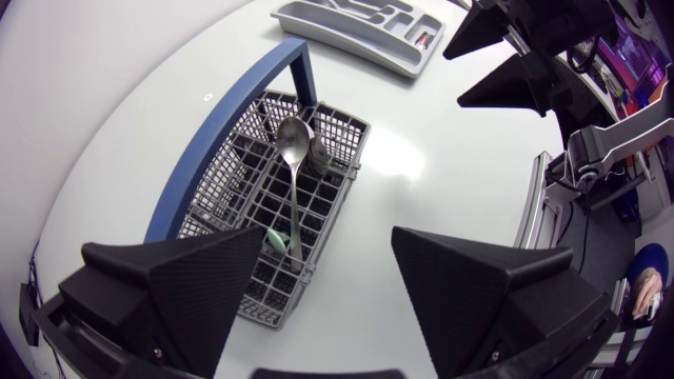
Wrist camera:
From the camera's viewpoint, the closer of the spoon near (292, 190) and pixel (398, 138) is the spoon near (292, 190).
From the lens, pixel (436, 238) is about seventy-eight millimetres away.
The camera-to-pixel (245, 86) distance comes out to one hundred thirty-six millimetres.
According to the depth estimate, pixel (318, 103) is two hundred forty-eight millimetres from the camera.
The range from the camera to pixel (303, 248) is one hundred ninety-seven millimetres.
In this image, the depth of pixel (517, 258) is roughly forty-six millimetres.
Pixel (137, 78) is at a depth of four hundred fifty millimetres.
